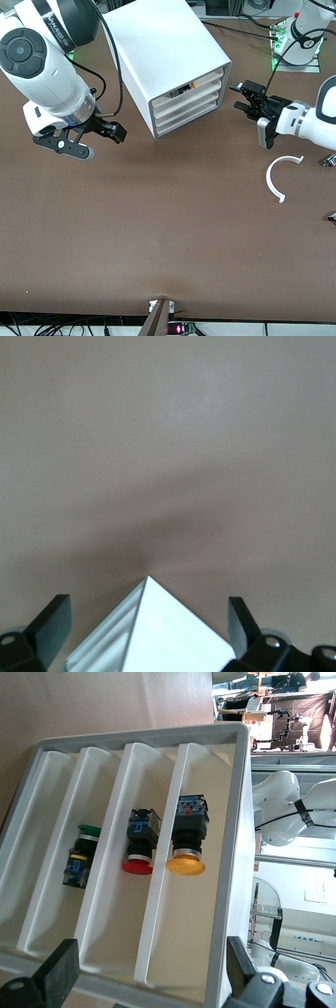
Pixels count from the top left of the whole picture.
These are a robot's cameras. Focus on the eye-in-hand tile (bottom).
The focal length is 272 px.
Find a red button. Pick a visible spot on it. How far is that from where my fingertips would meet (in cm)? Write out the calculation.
Where the fingertips would meet: pixel (153, 945), depth: about 16.4 cm
Red button: pixel (138, 846), depth: about 31.9 cm
Ahead = object depth - fingertip depth = 31.9 - 16.4 = 15.5 cm
Right of the fingertips: about -2.7 cm
Down from the fingertips: about -5.8 cm
Distance = sqrt(ahead^2 + right^2 + down^2) = sqrt(15.5^2 + (-2.7)^2 + (-5.8)^2) = 16.8 cm
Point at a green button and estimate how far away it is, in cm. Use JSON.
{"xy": [80, 858], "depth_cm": 32.3}
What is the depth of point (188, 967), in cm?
24.2
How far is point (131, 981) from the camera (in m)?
0.235
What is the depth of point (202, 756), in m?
0.309
